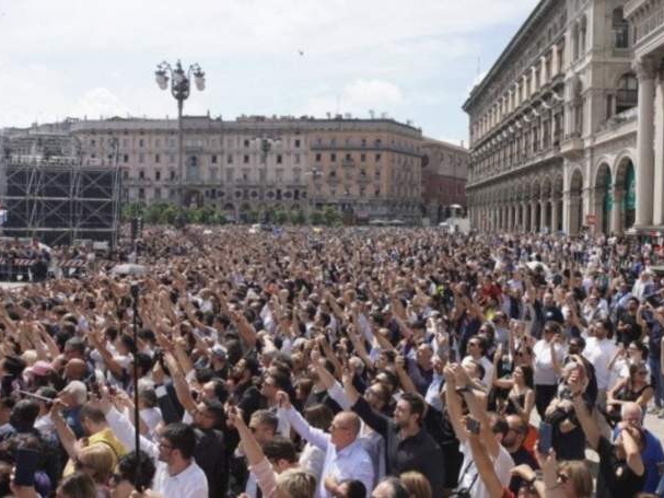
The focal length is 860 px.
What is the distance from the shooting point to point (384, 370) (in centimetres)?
817

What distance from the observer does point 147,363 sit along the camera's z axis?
32.0 ft

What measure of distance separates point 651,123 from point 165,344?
29.5 meters

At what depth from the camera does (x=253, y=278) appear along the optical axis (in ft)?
71.7

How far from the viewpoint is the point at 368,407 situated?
22.4 feet

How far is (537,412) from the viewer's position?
37.1ft

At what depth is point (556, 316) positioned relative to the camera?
13205mm

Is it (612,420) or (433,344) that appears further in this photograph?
(433,344)

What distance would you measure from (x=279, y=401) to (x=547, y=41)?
56.0 metres

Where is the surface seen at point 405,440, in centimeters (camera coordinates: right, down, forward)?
(56, 146, 651)

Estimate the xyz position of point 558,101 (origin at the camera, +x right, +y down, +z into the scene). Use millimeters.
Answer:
(14218, -9272, 53599)

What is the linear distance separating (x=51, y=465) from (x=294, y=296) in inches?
468

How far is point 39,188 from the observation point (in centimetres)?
4708

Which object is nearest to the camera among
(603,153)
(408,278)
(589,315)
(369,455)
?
(369,455)

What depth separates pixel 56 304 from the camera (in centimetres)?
1648

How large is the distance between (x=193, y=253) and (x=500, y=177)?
44.5m

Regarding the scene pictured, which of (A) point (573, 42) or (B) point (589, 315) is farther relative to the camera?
(A) point (573, 42)

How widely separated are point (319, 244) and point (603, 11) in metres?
19.9

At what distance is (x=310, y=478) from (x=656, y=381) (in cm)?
907

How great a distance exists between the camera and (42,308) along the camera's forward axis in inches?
666

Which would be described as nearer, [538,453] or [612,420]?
[538,453]

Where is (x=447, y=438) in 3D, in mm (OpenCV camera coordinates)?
(1063, 1735, 7837)

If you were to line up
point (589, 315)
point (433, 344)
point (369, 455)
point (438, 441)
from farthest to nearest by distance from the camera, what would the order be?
point (589, 315), point (433, 344), point (438, 441), point (369, 455)
